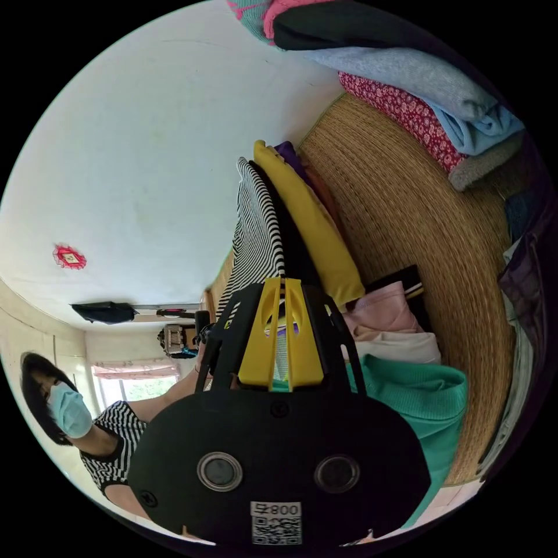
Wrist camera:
From where the picture was taken, the spot at pixel (178, 326) is about 2.77 m away.
The camera sees the spot at pixel (164, 377) at a depth of 2.83 m.
As the crow flies, the spot at pixel (164, 377) to the spot at pixel (178, 326) is 1.50 m.
